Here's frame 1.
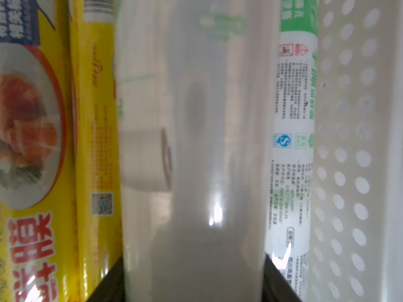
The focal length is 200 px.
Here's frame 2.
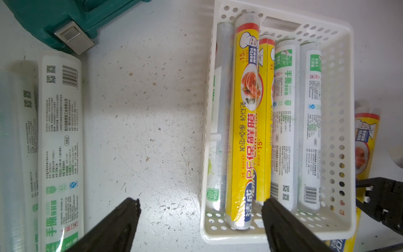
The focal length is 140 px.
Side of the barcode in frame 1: left.
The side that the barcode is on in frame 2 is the left.
